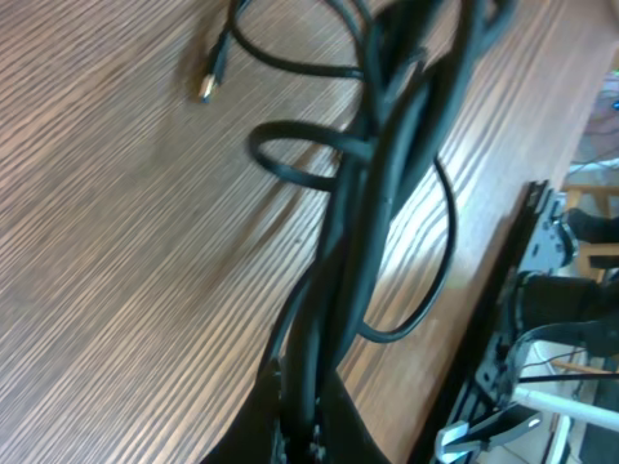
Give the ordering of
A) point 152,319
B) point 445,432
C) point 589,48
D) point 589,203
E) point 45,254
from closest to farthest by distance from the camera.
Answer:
point 45,254 → point 152,319 → point 445,432 → point 589,48 → point 589,203

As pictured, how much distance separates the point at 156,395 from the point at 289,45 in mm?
237

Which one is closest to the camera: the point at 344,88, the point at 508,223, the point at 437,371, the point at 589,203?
the point at 344,88

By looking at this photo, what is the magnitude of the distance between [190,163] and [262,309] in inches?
4.04

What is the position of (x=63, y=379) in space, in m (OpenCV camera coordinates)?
(-0.122, 0.073, 0.204)

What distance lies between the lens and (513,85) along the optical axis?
45.8 cm

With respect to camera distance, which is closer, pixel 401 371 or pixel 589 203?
pixel 401 371

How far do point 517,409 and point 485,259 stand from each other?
0.466 feet

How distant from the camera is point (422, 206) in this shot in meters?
0.365

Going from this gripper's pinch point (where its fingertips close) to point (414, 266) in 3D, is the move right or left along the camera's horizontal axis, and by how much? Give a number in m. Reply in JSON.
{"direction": "right", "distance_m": 0.092}

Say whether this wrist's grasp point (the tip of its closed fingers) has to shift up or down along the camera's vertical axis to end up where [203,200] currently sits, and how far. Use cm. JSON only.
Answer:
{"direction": "up", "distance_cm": 5.3}

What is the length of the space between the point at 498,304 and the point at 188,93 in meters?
0.331

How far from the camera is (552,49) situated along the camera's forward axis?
51.4cm

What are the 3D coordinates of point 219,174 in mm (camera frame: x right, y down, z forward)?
(-55, -35, 254)

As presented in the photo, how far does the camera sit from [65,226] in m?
0.205

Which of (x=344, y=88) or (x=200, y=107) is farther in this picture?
(x=344, y=88)

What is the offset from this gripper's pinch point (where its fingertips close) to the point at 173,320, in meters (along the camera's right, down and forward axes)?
(-0.075, 0.016, 0.141)

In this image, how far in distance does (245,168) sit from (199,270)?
2.76 inches

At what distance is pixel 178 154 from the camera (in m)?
0.239

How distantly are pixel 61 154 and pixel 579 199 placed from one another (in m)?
2.038

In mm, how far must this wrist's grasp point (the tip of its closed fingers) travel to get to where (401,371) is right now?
276

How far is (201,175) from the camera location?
0.248m

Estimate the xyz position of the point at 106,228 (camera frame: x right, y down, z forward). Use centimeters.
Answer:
(-10.6, -0.2, 21.6)

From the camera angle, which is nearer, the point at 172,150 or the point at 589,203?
the point at 172,150

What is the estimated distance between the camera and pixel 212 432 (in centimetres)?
24.8

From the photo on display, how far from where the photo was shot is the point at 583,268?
5.259 ft

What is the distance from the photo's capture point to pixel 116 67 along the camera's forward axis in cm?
22.0
